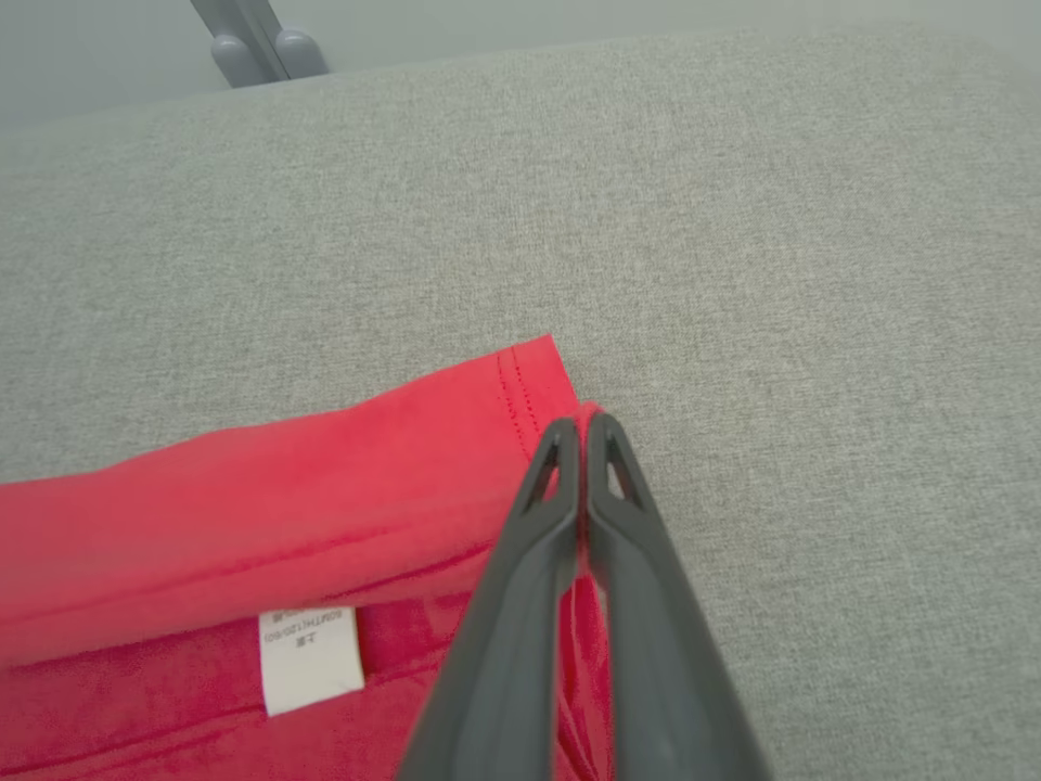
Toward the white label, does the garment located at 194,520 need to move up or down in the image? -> down
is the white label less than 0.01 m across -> nope
